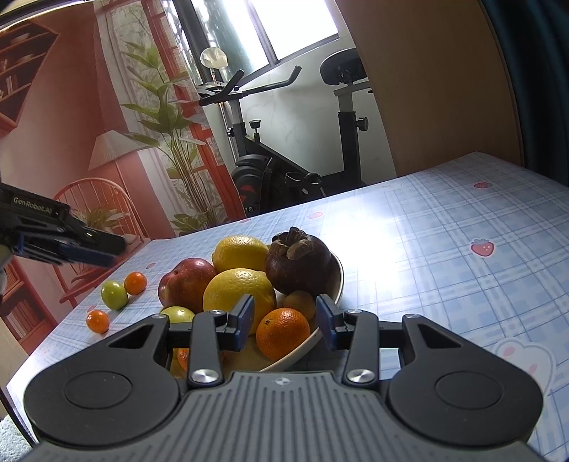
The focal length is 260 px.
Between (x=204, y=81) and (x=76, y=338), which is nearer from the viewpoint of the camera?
(x=76, y=338)

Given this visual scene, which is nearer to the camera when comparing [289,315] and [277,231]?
[289,315]

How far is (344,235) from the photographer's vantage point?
326mm

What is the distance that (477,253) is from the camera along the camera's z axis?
191 mm

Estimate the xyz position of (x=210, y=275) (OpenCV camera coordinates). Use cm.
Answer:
(-6.9, 3.9, 24.9)

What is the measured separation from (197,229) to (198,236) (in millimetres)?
612

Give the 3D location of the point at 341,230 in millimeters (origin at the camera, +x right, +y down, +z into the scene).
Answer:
(78, -6, 340)

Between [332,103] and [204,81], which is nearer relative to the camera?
[332,103]

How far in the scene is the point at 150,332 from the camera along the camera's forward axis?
78mm

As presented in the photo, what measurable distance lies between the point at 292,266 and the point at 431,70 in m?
0.50

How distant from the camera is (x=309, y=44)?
1.20 m

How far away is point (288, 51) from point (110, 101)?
1.03 m

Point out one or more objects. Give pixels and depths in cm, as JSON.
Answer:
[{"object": "plate", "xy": [337, 274], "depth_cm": 21.3}, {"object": "small green fruit", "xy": [114, 295], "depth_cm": 34.9}, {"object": "red apple", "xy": [187, 284], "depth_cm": 23.5}, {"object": "back lemon", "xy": [240, 252], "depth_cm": 26.7}, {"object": "checked tablecloth", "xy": [445, 249], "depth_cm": 21.9}, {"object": "mangosteen", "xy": [299, 263], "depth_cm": 21.1}]

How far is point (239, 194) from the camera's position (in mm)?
1424

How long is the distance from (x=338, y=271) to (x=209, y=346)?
6.19 inches

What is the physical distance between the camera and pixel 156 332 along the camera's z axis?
7.4 cm

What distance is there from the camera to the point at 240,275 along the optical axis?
20.4 centimetres

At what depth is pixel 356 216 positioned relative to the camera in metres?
0.36
